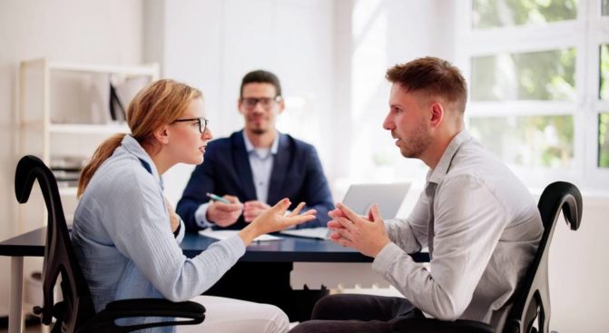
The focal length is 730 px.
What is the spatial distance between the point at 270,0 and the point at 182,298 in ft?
11.6

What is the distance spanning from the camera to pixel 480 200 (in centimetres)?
187

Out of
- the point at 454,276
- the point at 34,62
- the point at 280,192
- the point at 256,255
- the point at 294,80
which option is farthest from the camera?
the point at 294,80

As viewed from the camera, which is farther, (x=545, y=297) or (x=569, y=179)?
(x=569, y=179)

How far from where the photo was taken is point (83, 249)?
2018 millimetres

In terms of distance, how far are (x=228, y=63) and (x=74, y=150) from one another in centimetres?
114

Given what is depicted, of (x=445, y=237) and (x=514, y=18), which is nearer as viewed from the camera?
(x=445, y=237)

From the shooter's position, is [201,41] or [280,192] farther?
[201,41]

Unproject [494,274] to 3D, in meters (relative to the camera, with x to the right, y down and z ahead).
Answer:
(0.51, 0.29, 1.96)

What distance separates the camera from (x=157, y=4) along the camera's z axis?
4.71m

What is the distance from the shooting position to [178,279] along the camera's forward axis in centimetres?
191

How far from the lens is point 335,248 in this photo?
2.65 meters

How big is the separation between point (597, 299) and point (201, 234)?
219 cm

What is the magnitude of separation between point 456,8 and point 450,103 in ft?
10.5

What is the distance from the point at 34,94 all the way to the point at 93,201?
2.71 metres

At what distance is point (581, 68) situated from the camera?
443 cm

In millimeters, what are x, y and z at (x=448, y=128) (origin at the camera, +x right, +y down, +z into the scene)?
(416, -110, 2113)

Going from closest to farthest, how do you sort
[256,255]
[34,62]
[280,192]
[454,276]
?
1. [454,276]
2. [256,255]
3. [280,192]
4. [34,62]

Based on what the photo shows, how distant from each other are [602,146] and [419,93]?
273 centimetres

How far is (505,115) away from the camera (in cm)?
485

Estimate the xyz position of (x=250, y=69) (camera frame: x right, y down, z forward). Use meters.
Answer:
(-0.37, -0.67, 5.02)

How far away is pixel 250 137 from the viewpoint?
11.7 feet

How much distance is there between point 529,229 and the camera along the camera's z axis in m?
1.98
